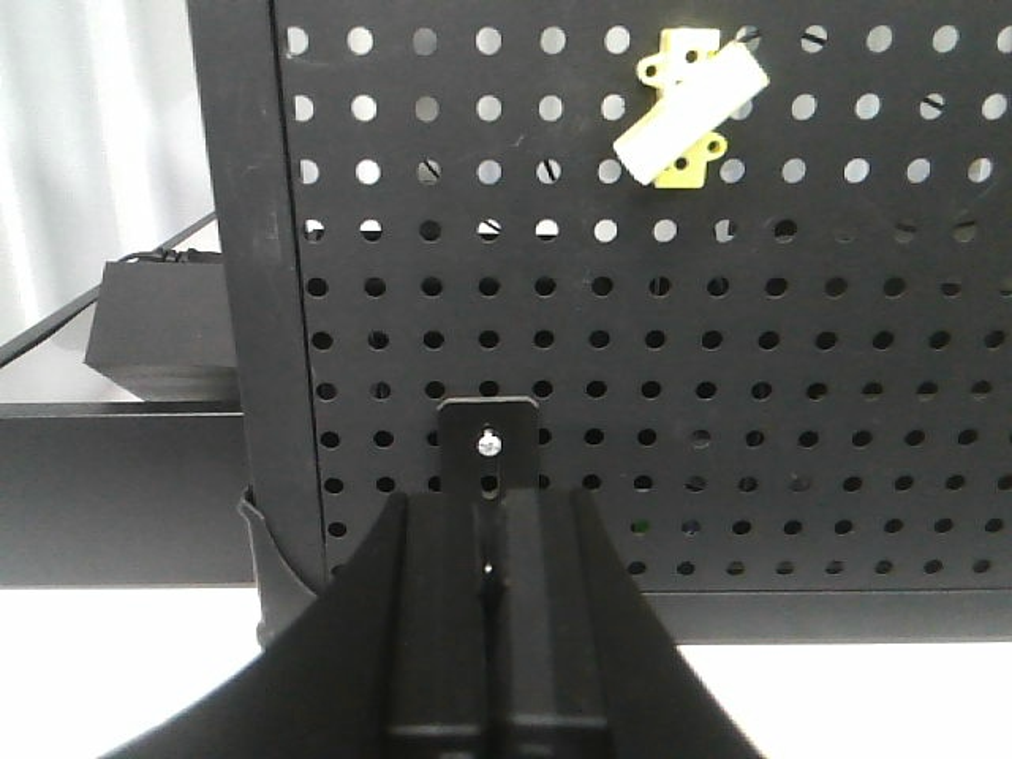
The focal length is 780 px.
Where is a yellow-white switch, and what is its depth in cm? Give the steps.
Position in the image: (683, 103)
Edge pixels: (634, 180), (721, 45)
Span in the image = √((721 - 634)² + (180 - 45)²) = 161 px
Physical span ≈ 3.6 cm
Depth = focal length · physical span / span in the image = 780 · 3.6 / 161 = 17.4 cm
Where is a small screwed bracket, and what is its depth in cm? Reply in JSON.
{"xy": [489, 435], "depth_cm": 22.9}
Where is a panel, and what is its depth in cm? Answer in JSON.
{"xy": [791, 396], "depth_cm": 22.5}
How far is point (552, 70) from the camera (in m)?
0.194
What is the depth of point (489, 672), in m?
0.075
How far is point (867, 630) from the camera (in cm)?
25.7
